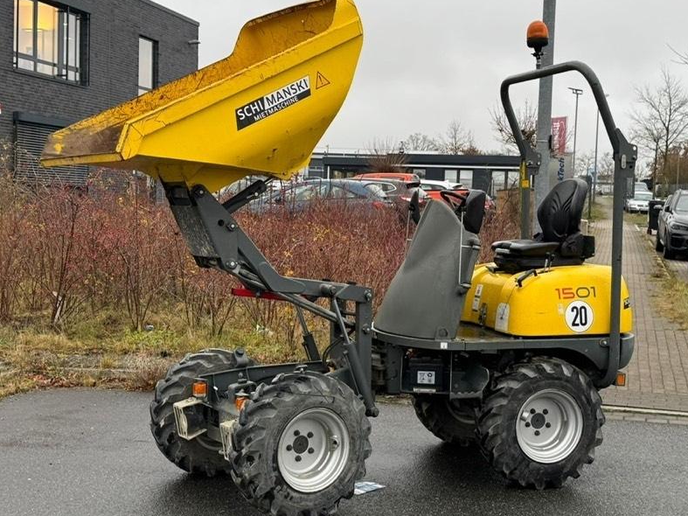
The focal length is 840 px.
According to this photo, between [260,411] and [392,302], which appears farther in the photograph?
[392,302]

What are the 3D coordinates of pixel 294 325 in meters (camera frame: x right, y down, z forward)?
(-0.51, 0.70, 8.69)

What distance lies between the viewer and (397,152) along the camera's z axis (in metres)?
39.0

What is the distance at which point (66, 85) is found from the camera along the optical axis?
909 inches

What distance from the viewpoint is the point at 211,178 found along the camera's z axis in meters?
4.31

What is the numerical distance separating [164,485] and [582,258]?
285 centimetres

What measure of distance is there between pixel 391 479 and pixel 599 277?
5.68 ft

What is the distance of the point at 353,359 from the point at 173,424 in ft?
3.54

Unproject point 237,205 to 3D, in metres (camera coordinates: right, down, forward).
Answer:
(-0.58, -0.28, 4.61)

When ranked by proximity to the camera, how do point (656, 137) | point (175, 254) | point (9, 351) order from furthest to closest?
point (656, 137) → point (175, 254) → point (9, 351)

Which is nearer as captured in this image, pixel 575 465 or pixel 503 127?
pixel 575 465

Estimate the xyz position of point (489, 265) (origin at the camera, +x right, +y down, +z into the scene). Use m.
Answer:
(0.98, 0.05, 5.65)

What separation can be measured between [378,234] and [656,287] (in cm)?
588

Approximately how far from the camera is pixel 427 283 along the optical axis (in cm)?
484

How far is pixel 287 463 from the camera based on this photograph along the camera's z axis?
423cm

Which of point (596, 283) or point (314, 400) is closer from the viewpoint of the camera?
point (314, 400)

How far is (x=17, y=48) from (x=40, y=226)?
45.3ft

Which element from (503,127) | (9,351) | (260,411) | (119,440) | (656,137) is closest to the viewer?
(260,411)

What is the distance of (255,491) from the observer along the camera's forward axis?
13.2 ft

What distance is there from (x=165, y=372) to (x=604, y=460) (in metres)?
3.69

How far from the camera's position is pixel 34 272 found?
9.53 meters

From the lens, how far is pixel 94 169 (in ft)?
36.7

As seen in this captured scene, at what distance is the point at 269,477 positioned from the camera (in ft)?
13.3
